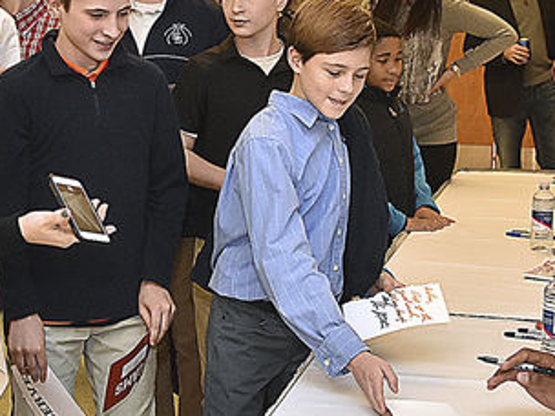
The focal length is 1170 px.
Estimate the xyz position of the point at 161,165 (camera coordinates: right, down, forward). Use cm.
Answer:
(-25, -9, 256)

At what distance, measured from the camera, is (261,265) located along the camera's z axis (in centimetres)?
213

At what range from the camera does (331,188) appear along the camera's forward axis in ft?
7.62

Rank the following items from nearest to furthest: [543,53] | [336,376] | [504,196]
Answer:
[336,376] < [504,196] < [543,53]

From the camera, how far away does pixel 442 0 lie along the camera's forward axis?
14.2ft

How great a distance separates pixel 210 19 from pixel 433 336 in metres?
1.39

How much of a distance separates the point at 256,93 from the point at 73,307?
80cm

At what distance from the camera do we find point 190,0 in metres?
3.42

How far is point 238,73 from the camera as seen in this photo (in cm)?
298

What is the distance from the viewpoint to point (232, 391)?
2.41 metres

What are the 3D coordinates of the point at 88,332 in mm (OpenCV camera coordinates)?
(-396, 264, 2499)

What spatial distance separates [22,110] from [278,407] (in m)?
0.84

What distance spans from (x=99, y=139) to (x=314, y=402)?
770 millimetres

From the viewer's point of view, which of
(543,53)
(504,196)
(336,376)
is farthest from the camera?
(543,53)

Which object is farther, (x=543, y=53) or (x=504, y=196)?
(x=543, y=53)

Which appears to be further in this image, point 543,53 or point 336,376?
point 543,53

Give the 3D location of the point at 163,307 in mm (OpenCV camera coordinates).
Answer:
(-241, 212, 2511)

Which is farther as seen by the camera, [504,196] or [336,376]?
[504,196]

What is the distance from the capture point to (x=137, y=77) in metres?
2.51

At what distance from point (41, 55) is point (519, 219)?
198 centimetres

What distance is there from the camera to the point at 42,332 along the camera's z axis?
2.37m

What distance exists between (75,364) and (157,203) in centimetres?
38

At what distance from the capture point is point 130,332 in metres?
2.53
